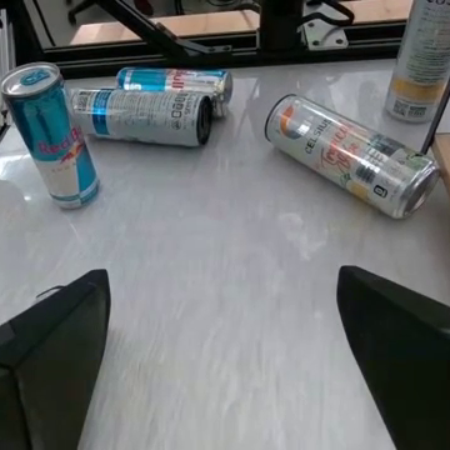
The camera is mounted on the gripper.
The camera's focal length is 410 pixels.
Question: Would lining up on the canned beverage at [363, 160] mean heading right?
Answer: yes

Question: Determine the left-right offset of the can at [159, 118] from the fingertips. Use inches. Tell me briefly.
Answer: Looks like 1.5 in to the left.

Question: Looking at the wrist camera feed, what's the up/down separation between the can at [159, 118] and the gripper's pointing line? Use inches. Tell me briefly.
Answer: 0.3 in up in the tool frame.

